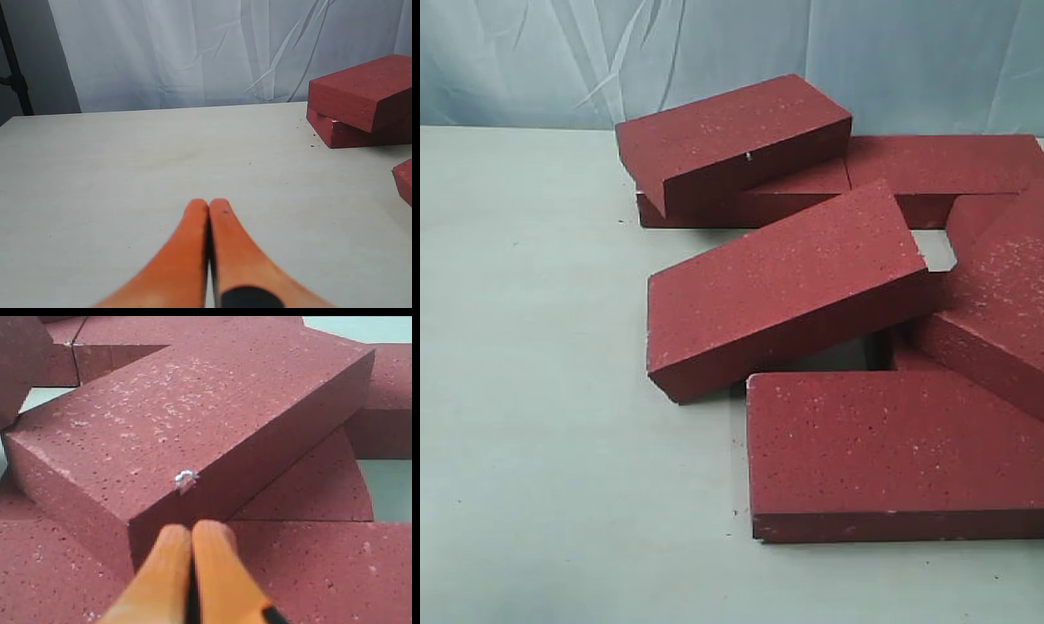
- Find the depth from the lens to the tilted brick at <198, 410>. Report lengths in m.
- About 0.295 metres
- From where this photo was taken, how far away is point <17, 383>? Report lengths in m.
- About 0.297 metres
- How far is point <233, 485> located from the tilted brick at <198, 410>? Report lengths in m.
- About 0.051 metres
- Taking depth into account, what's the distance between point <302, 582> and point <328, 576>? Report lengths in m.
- About 0.015 metres
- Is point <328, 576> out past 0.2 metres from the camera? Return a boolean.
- True
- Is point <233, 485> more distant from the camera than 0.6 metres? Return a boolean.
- False
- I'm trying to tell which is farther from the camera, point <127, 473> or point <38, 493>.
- Point <38, 493>
